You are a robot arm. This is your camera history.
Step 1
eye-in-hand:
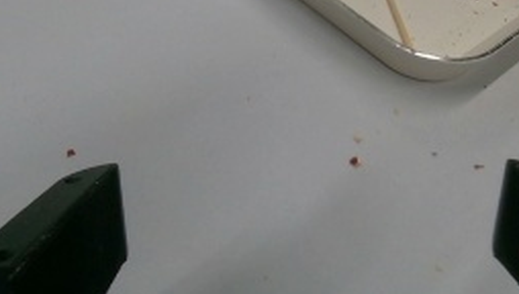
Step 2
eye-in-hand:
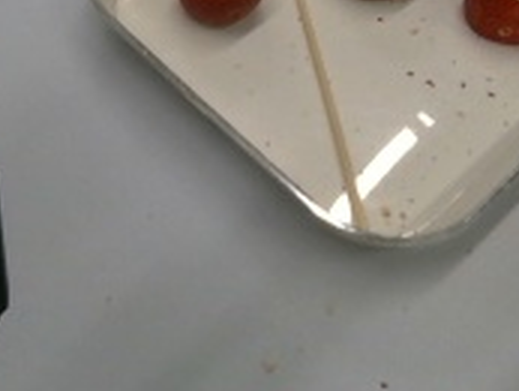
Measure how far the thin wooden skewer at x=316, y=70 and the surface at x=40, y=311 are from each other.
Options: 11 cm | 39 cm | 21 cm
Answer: 11 cm
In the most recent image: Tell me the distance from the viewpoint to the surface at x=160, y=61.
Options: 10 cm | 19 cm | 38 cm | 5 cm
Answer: 19 cm
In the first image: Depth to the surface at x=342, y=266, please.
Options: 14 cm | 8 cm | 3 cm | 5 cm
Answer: 14 cm
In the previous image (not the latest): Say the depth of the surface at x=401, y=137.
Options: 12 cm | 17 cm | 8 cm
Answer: 17 cm
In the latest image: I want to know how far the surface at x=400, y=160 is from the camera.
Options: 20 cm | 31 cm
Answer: 20 cm
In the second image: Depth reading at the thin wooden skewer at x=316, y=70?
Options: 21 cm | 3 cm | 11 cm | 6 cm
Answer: 21 cm
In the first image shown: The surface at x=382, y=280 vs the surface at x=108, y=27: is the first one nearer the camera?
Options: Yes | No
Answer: Yes
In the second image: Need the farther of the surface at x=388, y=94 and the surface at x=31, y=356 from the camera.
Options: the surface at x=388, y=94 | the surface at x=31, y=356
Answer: the surface at x=388, y=94
